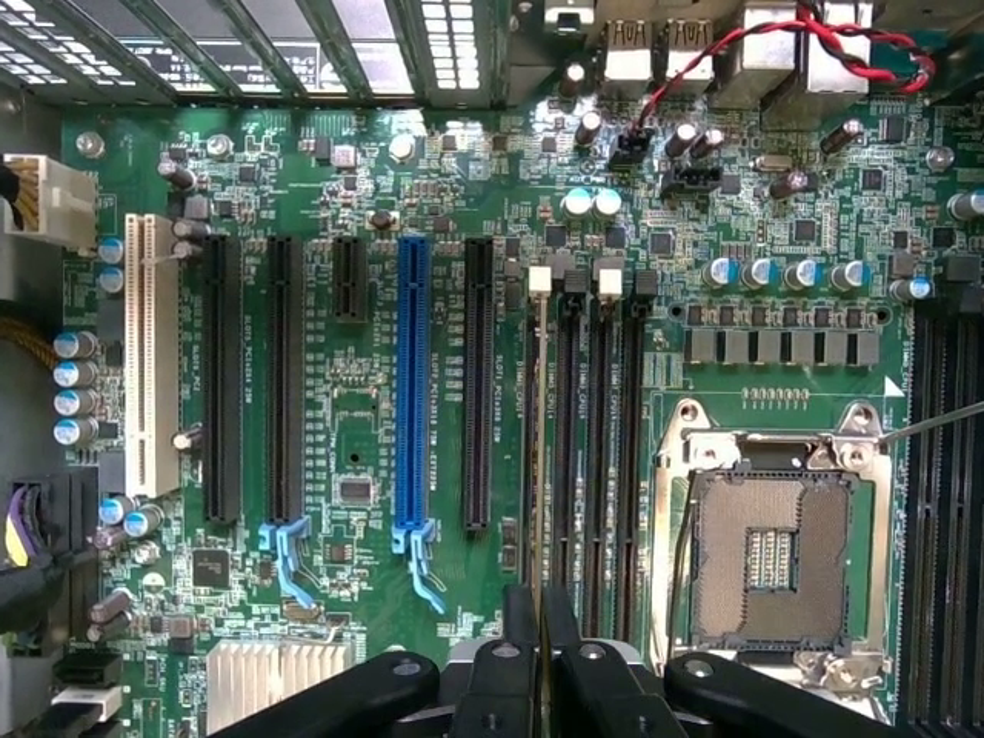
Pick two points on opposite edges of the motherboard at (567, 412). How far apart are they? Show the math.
Real size ≈ 27.2 cm
Endpoints: (60, 424), (907, 404)
Size in the image = √((907 - 60)² + (424 - 404)²) = 847 px
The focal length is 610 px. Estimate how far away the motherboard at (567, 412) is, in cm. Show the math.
Distance = focal length × real size / size in the image = 610 × 27.2 / 847 = 19.6 cm
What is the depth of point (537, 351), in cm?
19.1
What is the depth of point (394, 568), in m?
0.199
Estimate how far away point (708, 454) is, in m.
0.193
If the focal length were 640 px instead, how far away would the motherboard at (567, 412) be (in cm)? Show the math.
Distance = focal length × real size / size in the image = 640 × 27.2 / 847 = 20.6 cm
